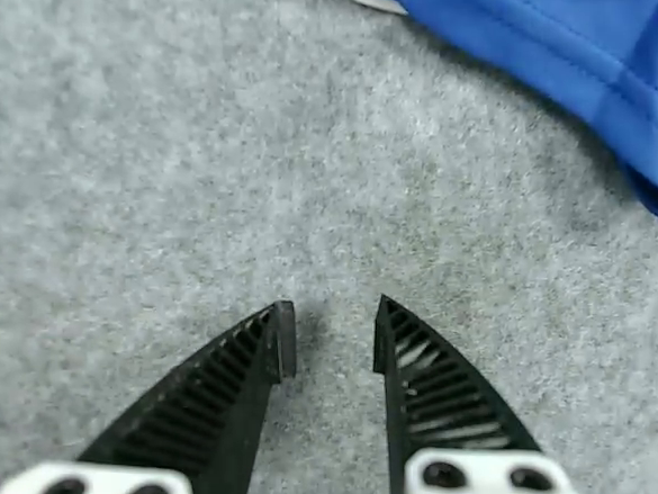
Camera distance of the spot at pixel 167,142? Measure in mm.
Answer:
120 millimeters.
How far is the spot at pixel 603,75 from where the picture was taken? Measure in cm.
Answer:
12.4 centimeters.
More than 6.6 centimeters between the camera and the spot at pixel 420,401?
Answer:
Yes.
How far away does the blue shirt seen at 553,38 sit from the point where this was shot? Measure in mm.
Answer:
120 millimeters.
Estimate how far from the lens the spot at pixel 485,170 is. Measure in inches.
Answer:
5.5 inches.
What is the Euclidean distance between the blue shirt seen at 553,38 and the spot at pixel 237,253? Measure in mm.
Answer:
91 millimeters.
